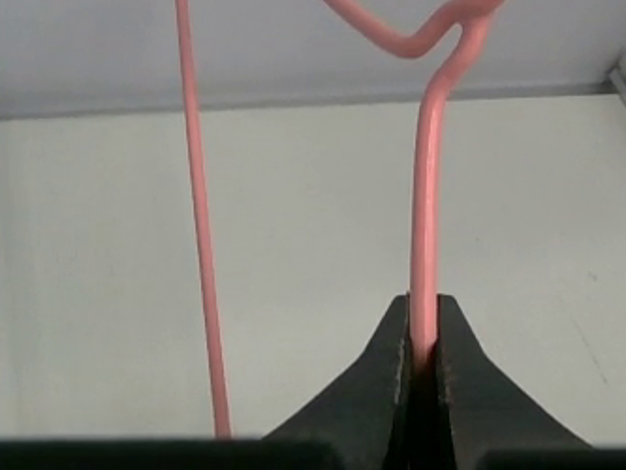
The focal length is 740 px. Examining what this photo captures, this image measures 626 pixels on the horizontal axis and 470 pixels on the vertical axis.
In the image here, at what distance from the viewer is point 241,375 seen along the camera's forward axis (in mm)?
582

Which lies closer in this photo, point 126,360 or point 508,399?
point 508,399

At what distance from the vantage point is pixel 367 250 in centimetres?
66.0

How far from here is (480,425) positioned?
0.267ft

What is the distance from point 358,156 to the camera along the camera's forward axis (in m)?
0.72

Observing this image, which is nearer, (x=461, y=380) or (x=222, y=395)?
(x=461, y=380)

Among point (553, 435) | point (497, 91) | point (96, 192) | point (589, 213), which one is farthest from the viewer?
point (497, 91)

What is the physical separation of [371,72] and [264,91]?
11.1 cm

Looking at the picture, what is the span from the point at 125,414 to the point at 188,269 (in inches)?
4.97

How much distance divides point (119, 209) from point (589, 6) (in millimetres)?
514

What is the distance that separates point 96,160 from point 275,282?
188mm

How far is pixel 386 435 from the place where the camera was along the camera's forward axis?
81 millimetres

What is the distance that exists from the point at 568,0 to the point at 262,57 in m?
0.32

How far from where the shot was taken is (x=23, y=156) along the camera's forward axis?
65.4 centimetres

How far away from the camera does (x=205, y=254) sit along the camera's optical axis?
63.2 cm

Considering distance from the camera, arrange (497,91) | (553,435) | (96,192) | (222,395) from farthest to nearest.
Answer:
(497,91) > (96,192) > (222,395) > (553,435)

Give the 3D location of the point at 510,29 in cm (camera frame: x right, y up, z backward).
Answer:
(20.7, 21.7, -75.0)

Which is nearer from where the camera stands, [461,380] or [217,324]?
[461,380]

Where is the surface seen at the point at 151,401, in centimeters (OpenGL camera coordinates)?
(-11.5, -12.1, -56.2)

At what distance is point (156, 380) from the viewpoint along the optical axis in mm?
571

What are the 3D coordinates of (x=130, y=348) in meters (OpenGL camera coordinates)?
(-0.134, -0.085, -0.581)

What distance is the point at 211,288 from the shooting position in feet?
2.02

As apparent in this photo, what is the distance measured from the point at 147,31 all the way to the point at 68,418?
0.32 m
